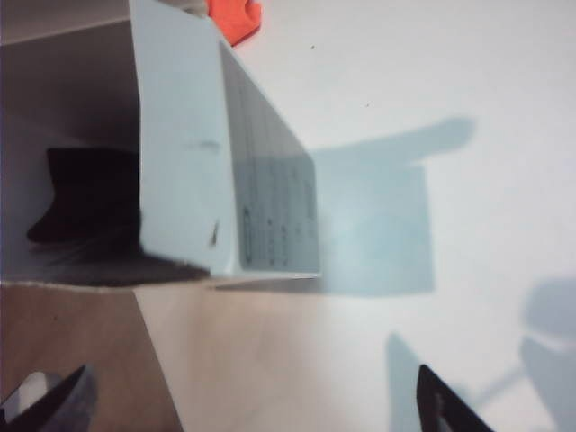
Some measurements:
(1) What's the distance from my viewpoint to the spot at (205, 369) (mm)?
Solution: roughly 322 mm
(2) please estimate depth for the spot at (329, 301)
Report lengths in mm.
Solution: roughly 285 mm
(3) For this image, determine the depth of the spot at (129, 307). Report lengths in mm.
Solution: roughly 1576 mm
(4) Find the distance between the spot at (372, 59) and the camera. Report lengths in mm.
Solution: roughly 345 mm
(5) Say how much deeper the spot at (277, 15) sits than the spot at (377, 194). Report lengths in mm.
Solution: roughly 148 mm
(6) How far does the camera sit from the spot at (84, 361) (mm)?
Solution: roughly 1611 mm
